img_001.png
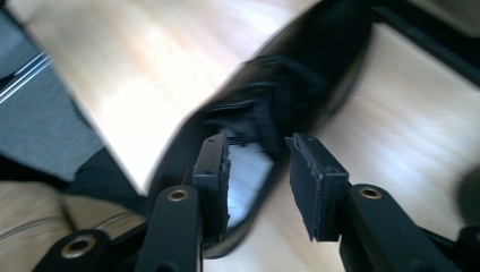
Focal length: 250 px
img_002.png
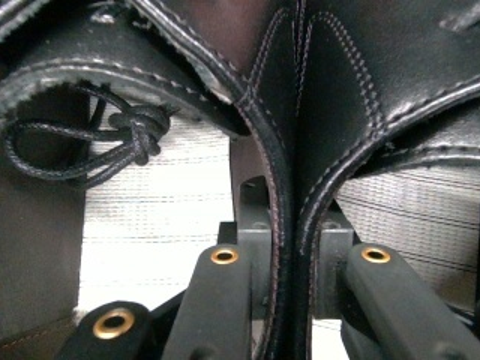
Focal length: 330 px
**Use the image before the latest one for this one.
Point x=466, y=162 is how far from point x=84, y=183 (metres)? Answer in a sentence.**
The actual distance between point x=84, y=183 and point x=466, y=162 is close to 0.454 m.

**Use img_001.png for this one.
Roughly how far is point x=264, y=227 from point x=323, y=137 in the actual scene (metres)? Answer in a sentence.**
The distance from point x=264, y=227 to point x=323, y=137 is 0.103 m.

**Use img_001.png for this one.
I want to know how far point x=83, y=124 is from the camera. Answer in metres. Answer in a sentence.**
From the lens, point x=83, y=124 is about 1.007 m away.

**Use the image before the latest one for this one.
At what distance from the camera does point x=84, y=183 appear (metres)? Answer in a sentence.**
Point x=84, y=183 appears at a camera distance of 0.360 m.

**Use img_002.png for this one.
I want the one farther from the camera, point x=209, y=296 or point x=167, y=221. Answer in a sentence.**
Between point x=167, y=221 and point x=209, y=296, the one that lies farther from the camera is point x=167, y=221.

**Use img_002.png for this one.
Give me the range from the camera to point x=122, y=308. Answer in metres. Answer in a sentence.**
The camera sees point x=122, y=308 at a depth of 0.061 m.

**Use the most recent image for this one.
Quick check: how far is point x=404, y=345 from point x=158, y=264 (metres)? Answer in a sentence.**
Point x=404, y=345 and point x=158, y=264 are 0.197 m apart.

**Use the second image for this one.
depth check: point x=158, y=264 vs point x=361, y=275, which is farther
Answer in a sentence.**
Comparing point x=361, y=275 and point x=158, y=264, the more distant object is point x=158, y=264.

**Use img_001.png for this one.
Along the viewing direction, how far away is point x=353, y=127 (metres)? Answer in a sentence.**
Seen from the camera, point x=353, y=127 lies at a depth of 0.238 m.

